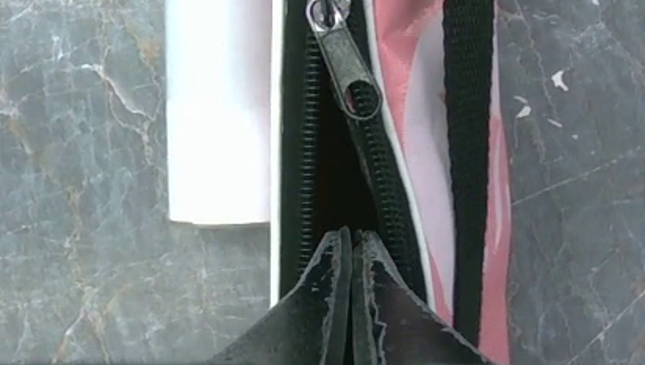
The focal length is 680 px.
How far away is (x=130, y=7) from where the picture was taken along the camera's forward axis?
0.355 meters

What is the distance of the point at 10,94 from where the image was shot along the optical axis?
1.173 feet

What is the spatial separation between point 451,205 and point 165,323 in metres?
0.234

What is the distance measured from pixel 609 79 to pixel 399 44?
0.798 ft

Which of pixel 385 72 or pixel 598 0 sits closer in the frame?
pixel 385 72

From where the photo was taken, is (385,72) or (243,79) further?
(243,79)

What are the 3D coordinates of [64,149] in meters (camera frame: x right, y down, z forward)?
(-0.133, -0.017, 0.358)

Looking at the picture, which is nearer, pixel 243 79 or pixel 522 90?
pixel 243 79

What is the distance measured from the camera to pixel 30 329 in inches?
14.27

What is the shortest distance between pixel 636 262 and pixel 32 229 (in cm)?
32.0

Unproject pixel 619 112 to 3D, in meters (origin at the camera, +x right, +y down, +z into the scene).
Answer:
(0.159, -0.038, 0.351)

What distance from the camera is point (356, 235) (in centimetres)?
13.9

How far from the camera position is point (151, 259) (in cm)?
36.0

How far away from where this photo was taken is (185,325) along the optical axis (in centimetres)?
36.1

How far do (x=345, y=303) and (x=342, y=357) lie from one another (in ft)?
0.058

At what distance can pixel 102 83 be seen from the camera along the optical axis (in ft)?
1.169

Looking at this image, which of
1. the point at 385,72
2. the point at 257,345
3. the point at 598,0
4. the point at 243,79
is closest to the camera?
the point at 257,345

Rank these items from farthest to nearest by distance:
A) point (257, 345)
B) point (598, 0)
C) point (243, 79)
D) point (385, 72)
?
point (598, 0)
point (243, 79)
point (385, 72)
point (257, 345)

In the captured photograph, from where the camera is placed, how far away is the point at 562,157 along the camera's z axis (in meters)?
0.353

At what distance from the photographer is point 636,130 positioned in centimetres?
35.1

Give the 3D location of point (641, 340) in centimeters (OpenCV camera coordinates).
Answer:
(17.2, 8.5, 35.6)

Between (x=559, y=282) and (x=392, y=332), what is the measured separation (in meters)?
0.294

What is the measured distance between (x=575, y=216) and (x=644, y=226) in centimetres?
3.8
